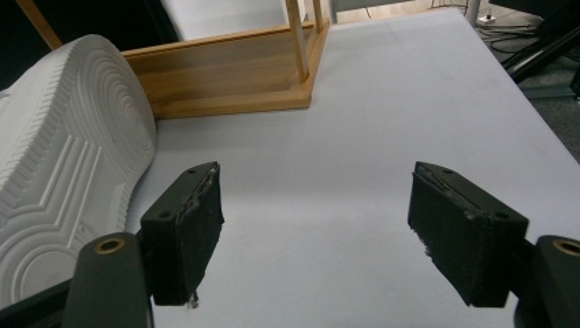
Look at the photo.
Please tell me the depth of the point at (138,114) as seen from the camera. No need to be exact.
About 262mm
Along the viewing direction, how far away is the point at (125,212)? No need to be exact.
About 204mm
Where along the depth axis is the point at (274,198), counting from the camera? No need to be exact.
About 203mm
